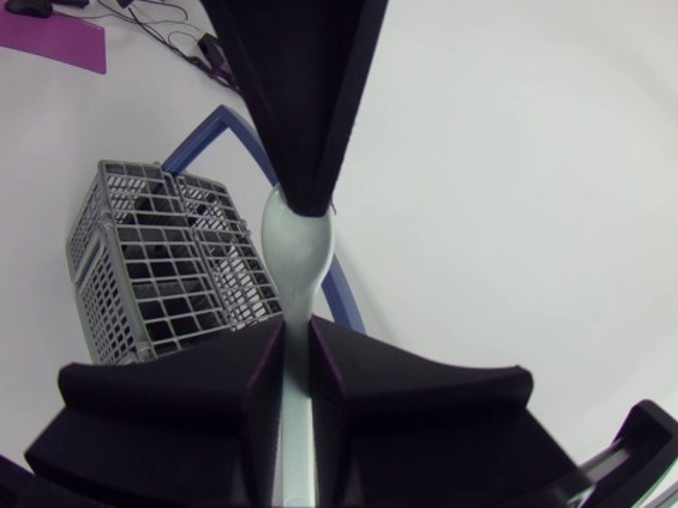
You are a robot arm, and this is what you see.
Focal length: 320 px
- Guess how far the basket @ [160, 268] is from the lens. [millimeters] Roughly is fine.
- 201 millimeters
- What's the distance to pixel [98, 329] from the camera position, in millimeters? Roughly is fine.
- 197 millimeters
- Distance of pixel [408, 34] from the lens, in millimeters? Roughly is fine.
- 737 millimeters
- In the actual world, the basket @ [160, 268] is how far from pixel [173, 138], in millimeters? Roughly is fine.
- 401 millimeters
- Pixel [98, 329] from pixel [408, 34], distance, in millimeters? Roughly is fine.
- 953 millimeters
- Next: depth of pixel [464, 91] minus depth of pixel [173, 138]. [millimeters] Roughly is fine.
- 190 millimeters
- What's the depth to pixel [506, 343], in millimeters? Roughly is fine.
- 648 millimeters
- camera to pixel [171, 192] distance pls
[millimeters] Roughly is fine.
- 246 millimeters
